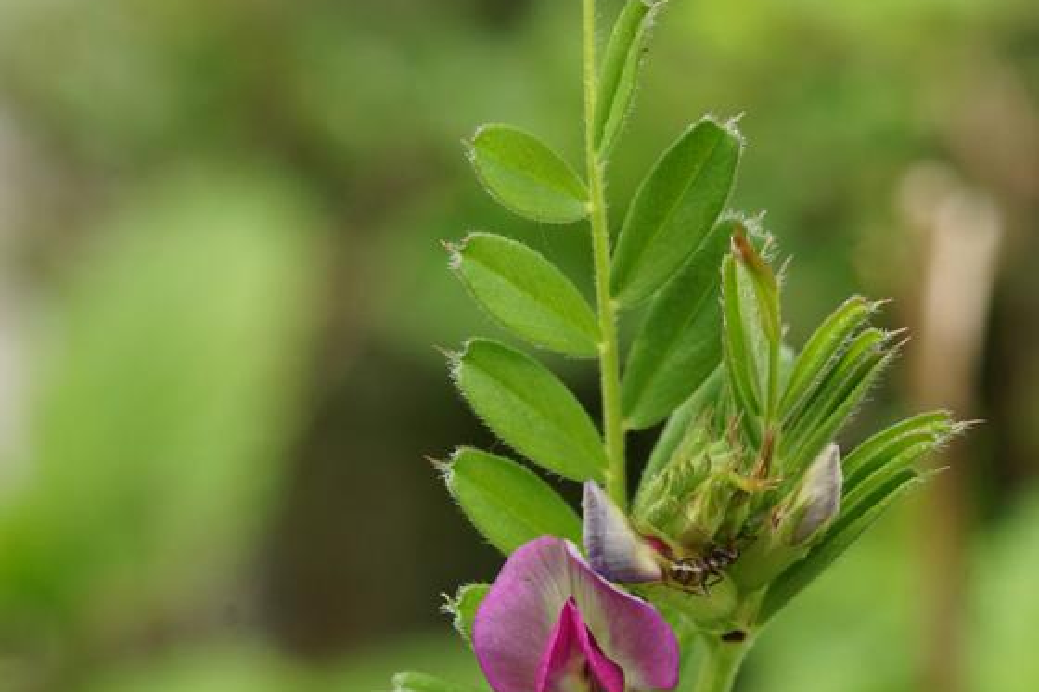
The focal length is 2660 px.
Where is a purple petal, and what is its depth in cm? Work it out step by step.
Pixel: (542, 627)
Edges: (479, 609), (678, 653)
Size in pixels = sqrt((678 - 479)^2 + (653 - 609)^2) = 204 px
Real size ≈ 1.5 cm
Depth = focal length * real size / size in pixels = 2660 * 1.5 / 204 = 19.6 cm
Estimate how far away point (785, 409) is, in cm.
21.2
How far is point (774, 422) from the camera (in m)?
0.209
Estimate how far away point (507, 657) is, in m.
0.201
